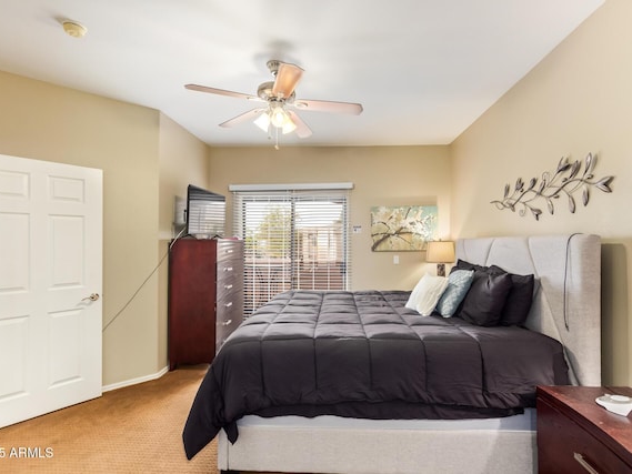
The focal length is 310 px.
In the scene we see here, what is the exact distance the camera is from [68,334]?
2681 mm

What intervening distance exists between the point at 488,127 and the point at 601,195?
166 cm

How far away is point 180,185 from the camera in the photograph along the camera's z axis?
3679 millimetres

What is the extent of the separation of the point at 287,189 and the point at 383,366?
312 cm

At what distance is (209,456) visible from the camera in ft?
6.69

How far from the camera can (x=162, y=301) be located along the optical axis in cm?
333

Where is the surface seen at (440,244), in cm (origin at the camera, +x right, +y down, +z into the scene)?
(156, 10, 385)

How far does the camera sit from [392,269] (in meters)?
4.26

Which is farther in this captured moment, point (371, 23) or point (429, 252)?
point (429, 252)

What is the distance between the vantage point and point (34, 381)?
99.4 inches

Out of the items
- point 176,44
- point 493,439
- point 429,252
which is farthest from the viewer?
point 429,252

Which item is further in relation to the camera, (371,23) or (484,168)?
(484,168)

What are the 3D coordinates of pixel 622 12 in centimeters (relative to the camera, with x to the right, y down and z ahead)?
(161, -118, 158)

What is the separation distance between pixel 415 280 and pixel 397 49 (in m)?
2.92

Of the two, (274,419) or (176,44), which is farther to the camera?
(176,44)

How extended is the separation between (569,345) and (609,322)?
250 mm

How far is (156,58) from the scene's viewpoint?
7.64 ft

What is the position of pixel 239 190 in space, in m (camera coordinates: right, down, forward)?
(-1.06, -0.65, 4.46)

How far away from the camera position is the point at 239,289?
4.15m

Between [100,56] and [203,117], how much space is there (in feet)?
3.84

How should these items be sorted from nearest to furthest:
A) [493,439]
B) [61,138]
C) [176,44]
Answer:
[493,439]
[176,44]
[61,138]

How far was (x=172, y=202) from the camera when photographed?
11.5 feet

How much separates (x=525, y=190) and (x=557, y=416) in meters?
1.73
